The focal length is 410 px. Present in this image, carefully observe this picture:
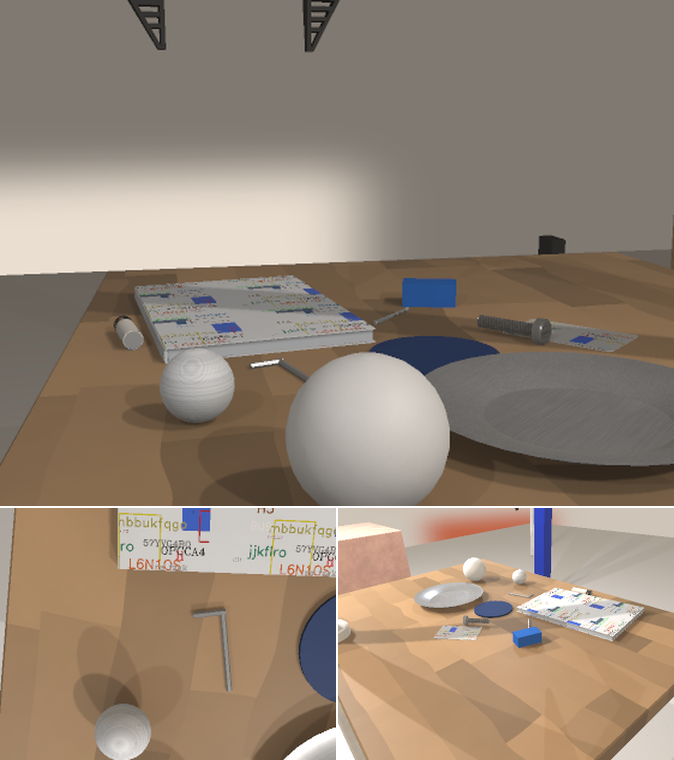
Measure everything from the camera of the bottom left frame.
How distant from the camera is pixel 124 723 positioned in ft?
0.894

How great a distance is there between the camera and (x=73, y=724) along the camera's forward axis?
0.310m

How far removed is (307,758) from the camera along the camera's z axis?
302mm

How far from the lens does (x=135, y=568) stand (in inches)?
10.73

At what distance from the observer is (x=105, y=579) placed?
28.5 centimetres

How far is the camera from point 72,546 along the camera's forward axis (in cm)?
28.0
